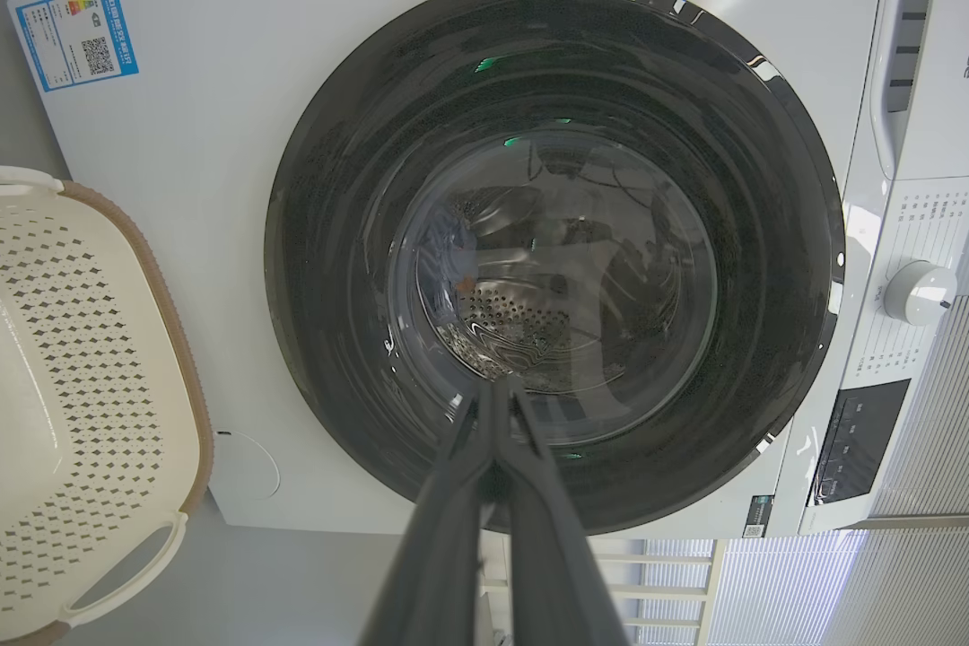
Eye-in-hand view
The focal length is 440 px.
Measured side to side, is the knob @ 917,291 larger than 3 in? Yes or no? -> No
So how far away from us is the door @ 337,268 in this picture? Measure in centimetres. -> 35.0 cm, roughly.
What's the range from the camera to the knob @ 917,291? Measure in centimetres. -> Looks like 34.3 cm.
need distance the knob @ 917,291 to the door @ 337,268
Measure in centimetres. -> I get 46.9 cm.
